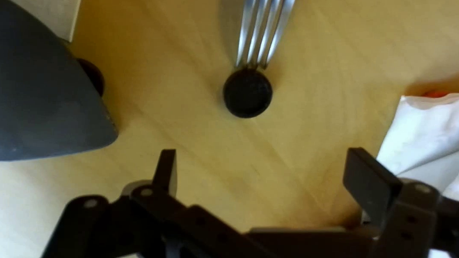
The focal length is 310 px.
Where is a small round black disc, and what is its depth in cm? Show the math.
Location: (248, 88)
Edges: (225, 104), (269, 82)
Size in the image = √((269 − 225)² + (104 − 82)²) = 49 px
Physical size ≈ 3.0 cm
Depth = focal length × physical size ÷ size in the image = 310 × 3.0 ÷ 49 = 19.0 cm
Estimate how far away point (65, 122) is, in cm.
19.3
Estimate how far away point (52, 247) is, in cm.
8.9
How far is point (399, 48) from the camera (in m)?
0.192
